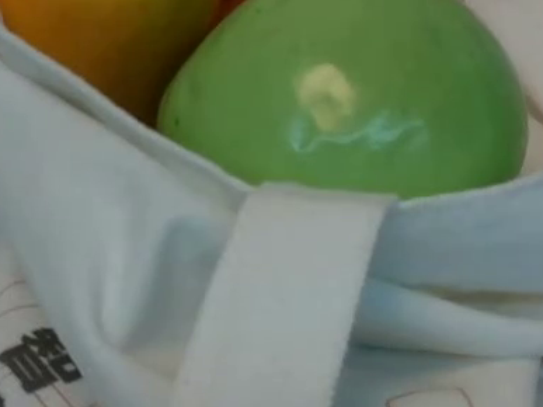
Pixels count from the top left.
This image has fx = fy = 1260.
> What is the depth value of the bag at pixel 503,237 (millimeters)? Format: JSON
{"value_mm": 225}
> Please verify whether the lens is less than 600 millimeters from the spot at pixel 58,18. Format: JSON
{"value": true}
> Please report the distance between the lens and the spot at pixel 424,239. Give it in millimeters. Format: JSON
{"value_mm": 222}
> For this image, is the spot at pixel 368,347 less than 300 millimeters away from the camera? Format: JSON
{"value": true}
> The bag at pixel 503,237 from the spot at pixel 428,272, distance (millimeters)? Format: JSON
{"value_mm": 14}
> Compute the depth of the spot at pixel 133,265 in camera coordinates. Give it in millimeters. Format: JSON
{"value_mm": 216}
